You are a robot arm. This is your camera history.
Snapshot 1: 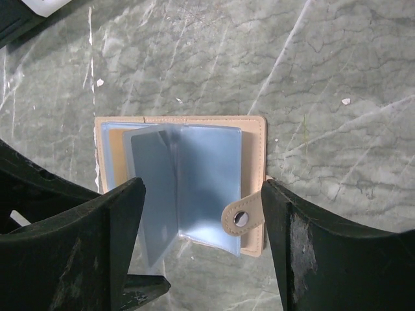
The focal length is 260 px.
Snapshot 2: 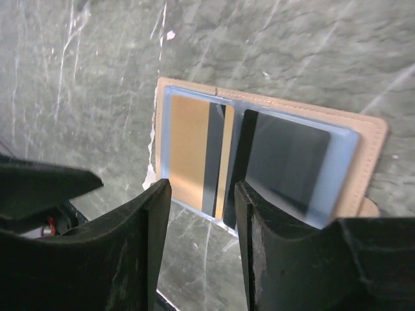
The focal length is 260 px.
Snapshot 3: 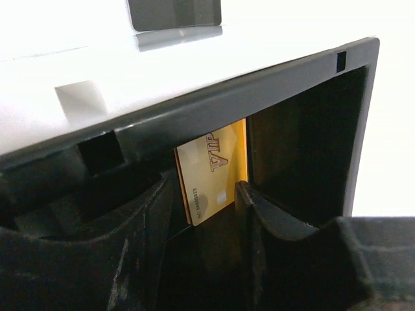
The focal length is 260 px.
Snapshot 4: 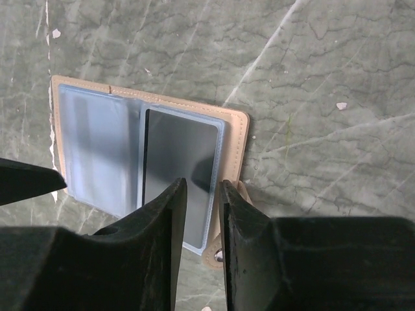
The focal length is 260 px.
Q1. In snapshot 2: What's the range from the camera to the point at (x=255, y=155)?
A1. 0.167 meters

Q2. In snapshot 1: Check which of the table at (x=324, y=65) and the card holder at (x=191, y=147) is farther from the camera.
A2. The card holder

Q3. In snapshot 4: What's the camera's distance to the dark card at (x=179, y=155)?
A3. 0.162 meters

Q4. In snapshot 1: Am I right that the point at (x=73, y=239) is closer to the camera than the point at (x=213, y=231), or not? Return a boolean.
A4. True

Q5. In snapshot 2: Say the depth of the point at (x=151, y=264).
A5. 0.107 meters

